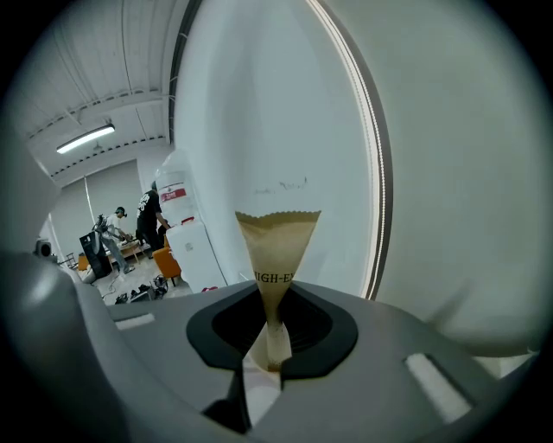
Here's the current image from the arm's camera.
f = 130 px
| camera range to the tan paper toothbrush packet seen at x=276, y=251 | 8.3 cm |
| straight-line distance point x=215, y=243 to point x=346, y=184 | 83.3 cm |
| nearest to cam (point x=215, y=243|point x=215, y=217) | point x=215, y=217 |
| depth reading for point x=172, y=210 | 79.7 cm |
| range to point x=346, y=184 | 11.1 cm |
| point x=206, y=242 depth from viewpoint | 92.1 cm |
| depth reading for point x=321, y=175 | 12.4 cm |
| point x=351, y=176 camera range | 10.6 cm |
